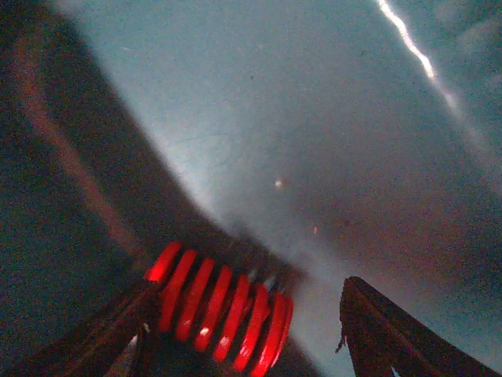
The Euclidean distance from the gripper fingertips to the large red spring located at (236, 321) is 12 mm.
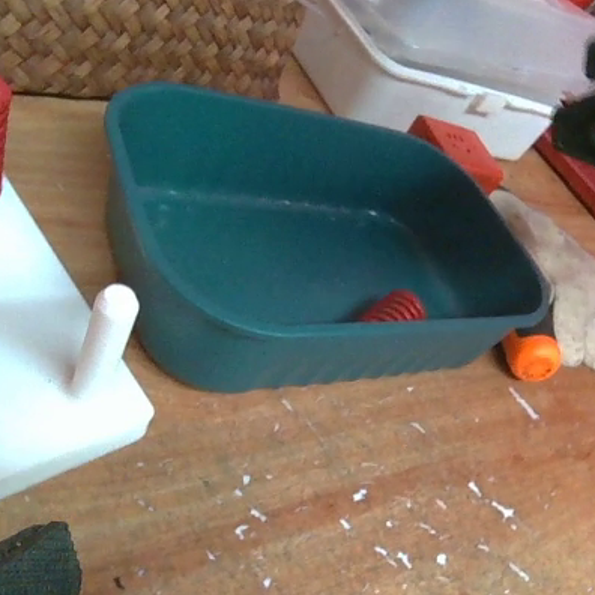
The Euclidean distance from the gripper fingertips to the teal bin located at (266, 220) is 298 mm.
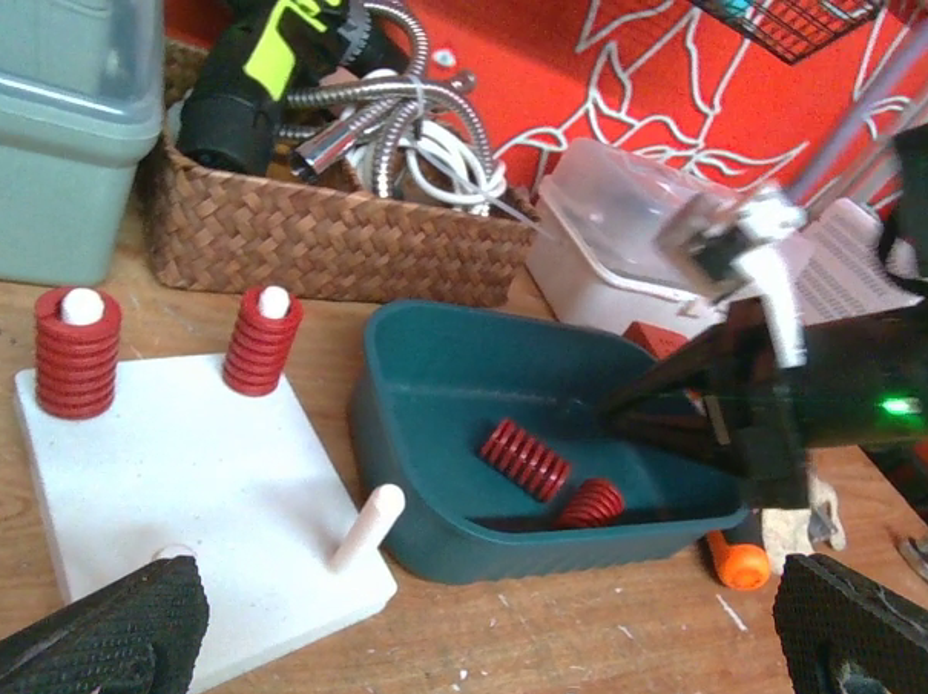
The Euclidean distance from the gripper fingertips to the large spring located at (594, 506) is 269 mm.
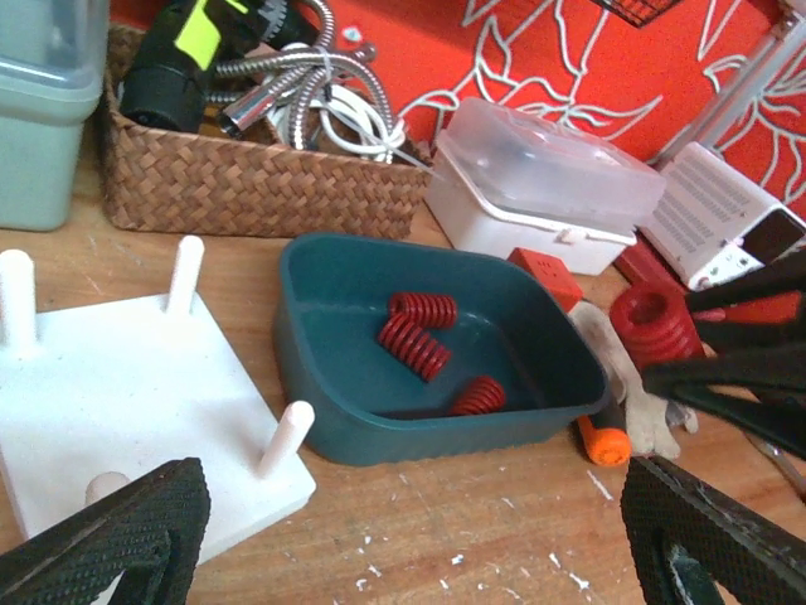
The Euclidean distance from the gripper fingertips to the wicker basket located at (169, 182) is 322 mm.
